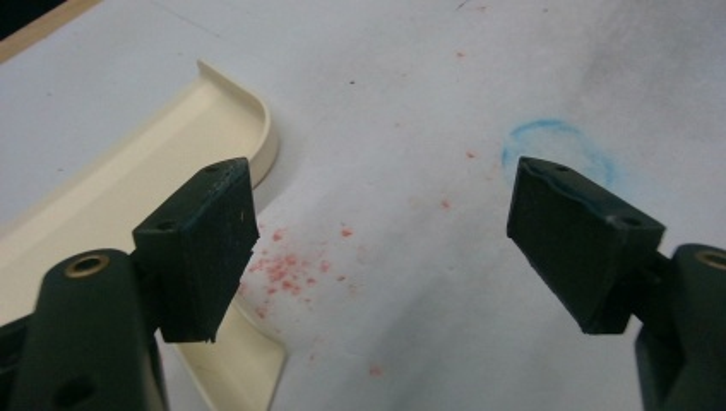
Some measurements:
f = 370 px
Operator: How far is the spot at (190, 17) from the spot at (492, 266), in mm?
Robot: 287mm.
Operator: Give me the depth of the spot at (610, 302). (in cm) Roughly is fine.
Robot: 8cm.
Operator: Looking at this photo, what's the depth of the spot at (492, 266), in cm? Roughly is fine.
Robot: 15cm.
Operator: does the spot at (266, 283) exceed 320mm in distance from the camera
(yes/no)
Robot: No.
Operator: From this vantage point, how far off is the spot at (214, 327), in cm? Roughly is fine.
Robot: 8cm.
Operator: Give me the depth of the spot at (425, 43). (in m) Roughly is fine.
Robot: 0.22m.
